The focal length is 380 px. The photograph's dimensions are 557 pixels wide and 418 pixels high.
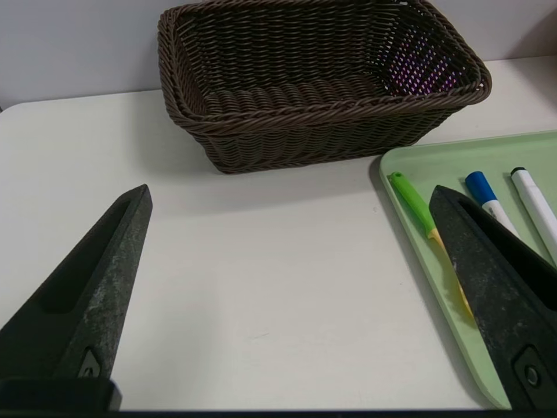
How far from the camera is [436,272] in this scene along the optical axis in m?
0.33

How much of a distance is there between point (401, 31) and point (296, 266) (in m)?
0.31

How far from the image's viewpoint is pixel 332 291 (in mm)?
325

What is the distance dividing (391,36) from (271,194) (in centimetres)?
25.7

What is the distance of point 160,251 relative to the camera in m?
0.34

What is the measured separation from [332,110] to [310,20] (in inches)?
7.29

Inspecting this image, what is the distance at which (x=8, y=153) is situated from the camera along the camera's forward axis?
1.334ft

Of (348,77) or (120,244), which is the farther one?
(348,77)

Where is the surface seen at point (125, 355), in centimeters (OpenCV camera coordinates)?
(-12.1, 11.5, 28.8)

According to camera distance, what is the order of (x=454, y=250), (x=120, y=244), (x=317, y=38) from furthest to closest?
(x=317, y=38)
(x=454, y=250)
(x=120, y=244)

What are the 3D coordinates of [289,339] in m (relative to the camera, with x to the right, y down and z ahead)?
(0.009, 0.104, 0.300)

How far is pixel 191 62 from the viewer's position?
42.1cm

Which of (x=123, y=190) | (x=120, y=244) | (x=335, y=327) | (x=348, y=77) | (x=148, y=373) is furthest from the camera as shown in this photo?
(x=348, y=77)

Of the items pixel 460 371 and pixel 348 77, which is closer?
pixel 460 371

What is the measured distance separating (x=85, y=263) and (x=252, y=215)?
28.7cm

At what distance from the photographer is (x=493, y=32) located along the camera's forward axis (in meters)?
0.52

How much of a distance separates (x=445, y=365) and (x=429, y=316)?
39 millimetres

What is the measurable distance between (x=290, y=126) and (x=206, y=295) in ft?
0.53

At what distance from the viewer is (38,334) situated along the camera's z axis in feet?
0.21

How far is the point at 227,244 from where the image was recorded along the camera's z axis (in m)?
0.35

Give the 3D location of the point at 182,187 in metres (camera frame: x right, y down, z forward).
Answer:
(-0.101, -0.023, 0.386)

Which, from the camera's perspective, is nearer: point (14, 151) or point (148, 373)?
point (148, 373)

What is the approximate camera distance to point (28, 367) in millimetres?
59
